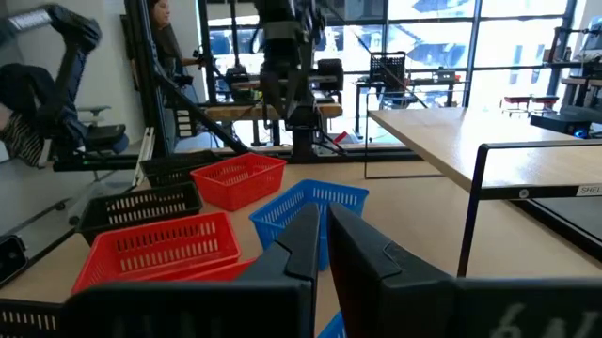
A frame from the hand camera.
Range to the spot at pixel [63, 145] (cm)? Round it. 78 centimetres.
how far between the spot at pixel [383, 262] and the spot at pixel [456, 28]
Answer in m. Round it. 3.84 metres.
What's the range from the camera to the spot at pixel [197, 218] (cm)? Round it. 40 centimetres.
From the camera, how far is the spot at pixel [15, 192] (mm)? 2323 millimetres.
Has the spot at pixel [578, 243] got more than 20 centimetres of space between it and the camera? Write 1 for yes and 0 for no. 1
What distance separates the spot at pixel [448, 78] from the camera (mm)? 3216 millimetres.
